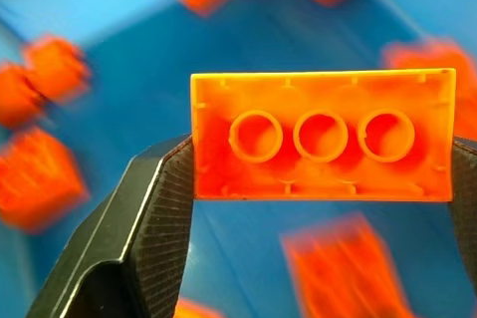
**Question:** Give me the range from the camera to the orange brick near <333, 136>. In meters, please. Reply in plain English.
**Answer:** It's about 0.09m away.

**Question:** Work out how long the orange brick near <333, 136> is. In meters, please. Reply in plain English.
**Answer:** It's 0.06m long.

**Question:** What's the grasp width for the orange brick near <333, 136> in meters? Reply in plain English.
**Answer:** Around 0.03m across.

